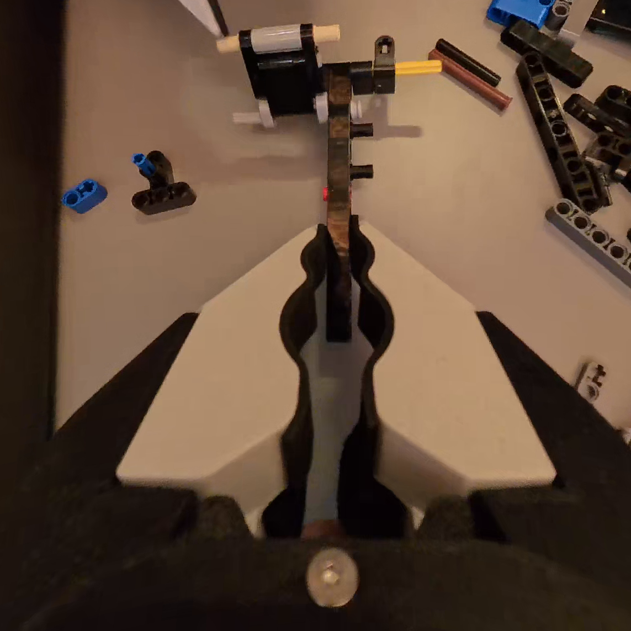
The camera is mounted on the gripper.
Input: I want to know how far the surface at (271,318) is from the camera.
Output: ~94 millimeters.
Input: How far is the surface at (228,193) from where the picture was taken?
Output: ~180 millimeters.
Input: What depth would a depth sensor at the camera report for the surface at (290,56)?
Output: ~141 millimeters.
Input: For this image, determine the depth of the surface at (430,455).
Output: ~68 millimeters.
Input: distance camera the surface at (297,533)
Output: ~162 millimeters.
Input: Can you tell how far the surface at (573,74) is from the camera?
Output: ~163 millimeters.
